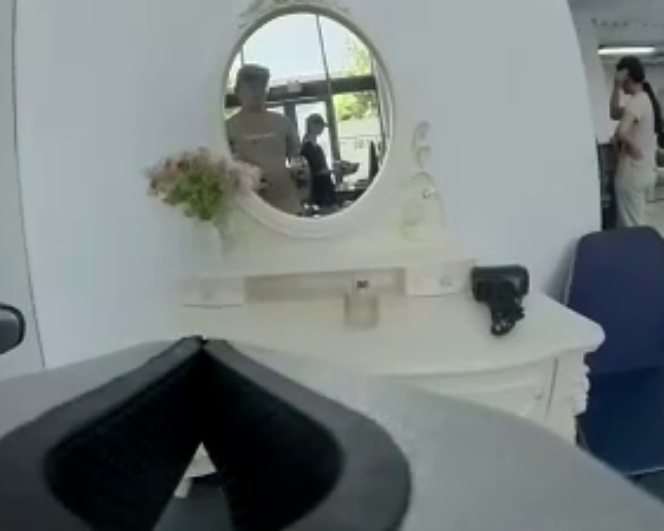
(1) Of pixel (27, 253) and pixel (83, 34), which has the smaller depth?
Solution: pixel (83, 34)
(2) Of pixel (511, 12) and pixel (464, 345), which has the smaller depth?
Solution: pixel (464, 345)
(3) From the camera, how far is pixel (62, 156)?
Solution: ~86.5cm
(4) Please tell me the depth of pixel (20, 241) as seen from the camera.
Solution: ~91.1cm
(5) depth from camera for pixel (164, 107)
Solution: ~84.5cm
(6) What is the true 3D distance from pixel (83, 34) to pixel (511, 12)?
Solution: ~131.3cm
